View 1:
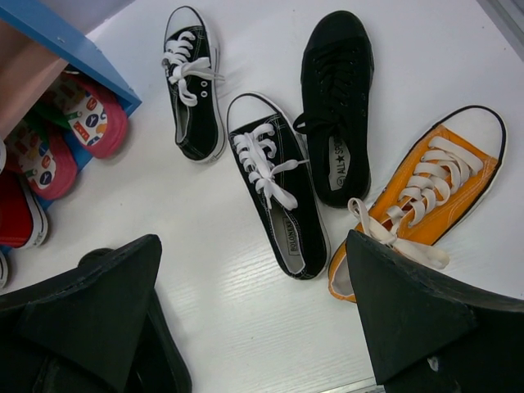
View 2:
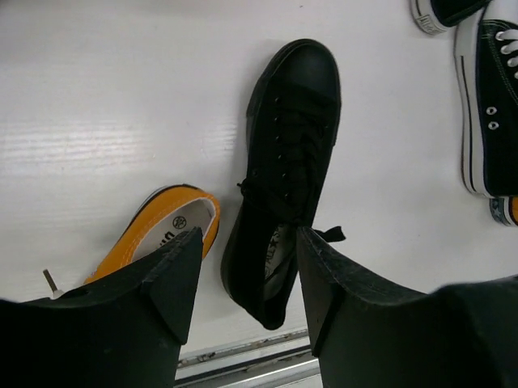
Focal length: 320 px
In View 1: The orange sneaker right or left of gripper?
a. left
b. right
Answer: b. right
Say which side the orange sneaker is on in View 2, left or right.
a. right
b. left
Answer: b. left
